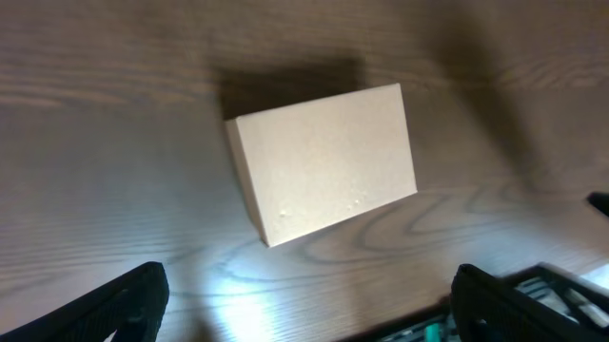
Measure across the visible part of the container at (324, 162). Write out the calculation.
Real size: about 13.6 cm
Opposite edges: (311, 101), (341, 222)
Size in pixels = sqrt((341 - 311)^2 + (222 - 101)^2) = 125 px
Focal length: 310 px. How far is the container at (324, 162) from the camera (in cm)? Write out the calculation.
Distance from the camera = focal length * real size / size in pixels = 310 * 13.6 / 125 = 33.7 cm
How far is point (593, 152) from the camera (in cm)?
72.3
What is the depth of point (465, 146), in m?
0.555
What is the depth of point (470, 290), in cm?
8.7
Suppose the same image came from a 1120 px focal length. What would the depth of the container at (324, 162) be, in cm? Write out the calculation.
Distance from the camera = focal length * real size / size in pixels = 1120 * 13.6 / 125 = 121.9 cm
